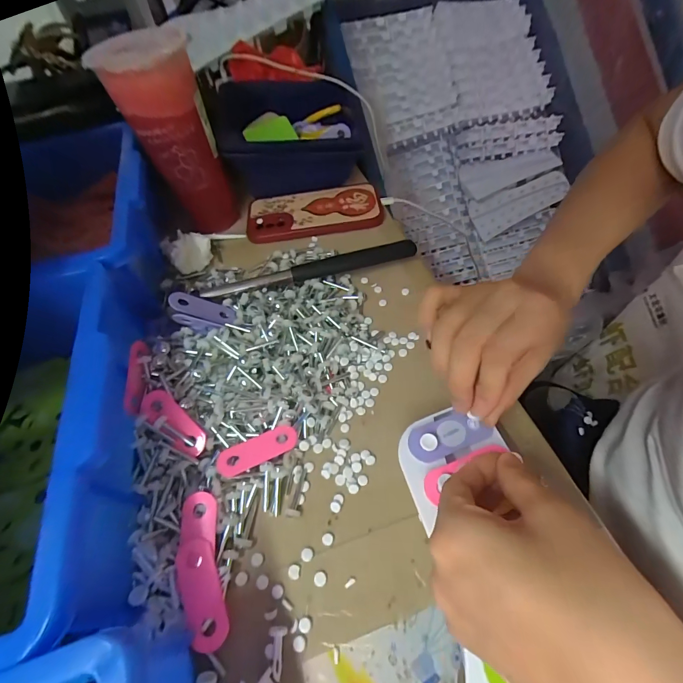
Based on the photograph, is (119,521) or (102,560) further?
(119,521)

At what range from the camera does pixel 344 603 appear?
21.6 centimetres

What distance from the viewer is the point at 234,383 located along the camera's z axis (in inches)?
11.16

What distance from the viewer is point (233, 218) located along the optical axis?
0.44 m

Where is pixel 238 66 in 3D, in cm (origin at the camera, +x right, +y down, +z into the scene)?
(-13.0, -34.8, 44.6)

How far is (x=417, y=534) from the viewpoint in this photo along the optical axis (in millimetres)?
232

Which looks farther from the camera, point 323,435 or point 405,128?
point 405,128

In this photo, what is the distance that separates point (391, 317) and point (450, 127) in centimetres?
78.2

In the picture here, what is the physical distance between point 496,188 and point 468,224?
0.11 meters

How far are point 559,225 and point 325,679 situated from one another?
0.36 meters

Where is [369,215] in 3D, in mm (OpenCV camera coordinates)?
(32, -146, 407)

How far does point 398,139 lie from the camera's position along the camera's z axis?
32.36 inches

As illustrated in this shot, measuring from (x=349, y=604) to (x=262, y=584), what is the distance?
0.06 m

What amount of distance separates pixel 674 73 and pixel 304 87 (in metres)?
0.69

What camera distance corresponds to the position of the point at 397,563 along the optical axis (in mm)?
225

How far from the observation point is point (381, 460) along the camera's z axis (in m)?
0.26

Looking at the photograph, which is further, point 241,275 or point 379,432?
point 241,275

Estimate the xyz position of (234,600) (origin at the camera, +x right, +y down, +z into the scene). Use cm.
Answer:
(-6.8, 16.4, 22.2)

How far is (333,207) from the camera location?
41.9cm

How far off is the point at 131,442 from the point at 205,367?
73mm

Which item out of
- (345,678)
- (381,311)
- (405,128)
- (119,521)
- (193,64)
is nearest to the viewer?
(345,678)

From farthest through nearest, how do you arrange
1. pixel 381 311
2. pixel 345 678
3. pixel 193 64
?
pixel 193 64
pixel 381 311
pixel 345 678

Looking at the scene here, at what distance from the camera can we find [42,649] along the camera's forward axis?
0.14m
